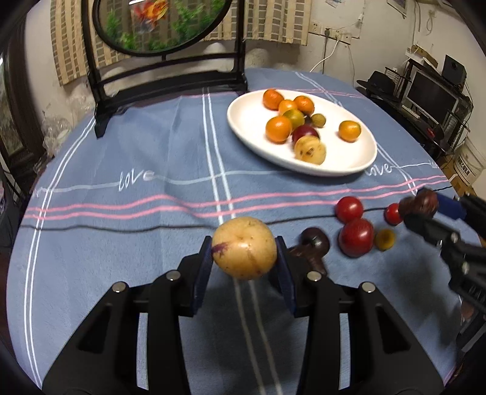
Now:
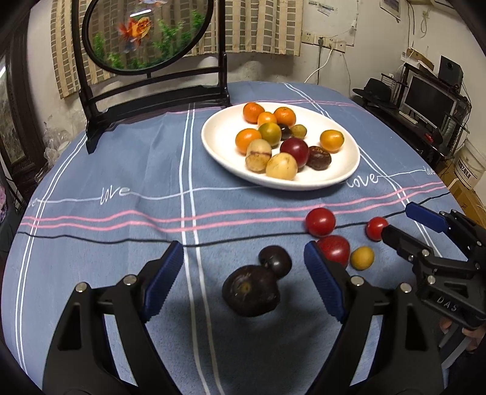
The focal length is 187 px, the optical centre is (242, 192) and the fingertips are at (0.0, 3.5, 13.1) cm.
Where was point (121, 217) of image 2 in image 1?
[149, 202]
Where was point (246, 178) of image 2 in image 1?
[278, 163]
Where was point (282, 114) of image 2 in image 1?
[303, 102]
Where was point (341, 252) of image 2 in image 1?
[367, 234]
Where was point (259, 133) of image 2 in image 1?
[288, 119]
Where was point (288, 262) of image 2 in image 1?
[327, 243]
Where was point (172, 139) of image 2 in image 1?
[192, 122]
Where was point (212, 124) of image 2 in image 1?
[235, 108]
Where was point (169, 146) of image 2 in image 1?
[190, 129]
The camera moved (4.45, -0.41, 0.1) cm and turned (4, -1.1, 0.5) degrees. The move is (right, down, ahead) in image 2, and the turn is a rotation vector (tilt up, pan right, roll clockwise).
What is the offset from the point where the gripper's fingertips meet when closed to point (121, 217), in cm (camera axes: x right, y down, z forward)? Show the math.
In image 1: (149, 202)
Lens distortion: too large to triangulate
Estimated depth ≈ 18.5 cm
Right of the camera ≈ -14.2 cm
Down from the camera ≈ 2.9 cm
From the fingertips = (right, down, depth) − fingertips = (-14.2, 2.9, 18.5) − (0.0, 3.5, 13.1) = (-14.2, -0.6, 5.4) cm
Would the fingertips close on that exact spot? no
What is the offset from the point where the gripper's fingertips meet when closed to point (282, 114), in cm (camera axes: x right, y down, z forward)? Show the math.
In image 1: (303, 102)
Lens distortion: too large to triangulate
Estimated depth ≈ 31.5 cm
Right of the camera ≈ 7.3 cm
Down from the camera ≈ -14.3 cm
From the fingertips = (right, down, depth) − fingertips = (7.3, -14.3, 31.5) − (0.0, 3.5, 13.1) = (7.3, -17.8, 18.4) cm
Would the fingertips close on that exact spot? no
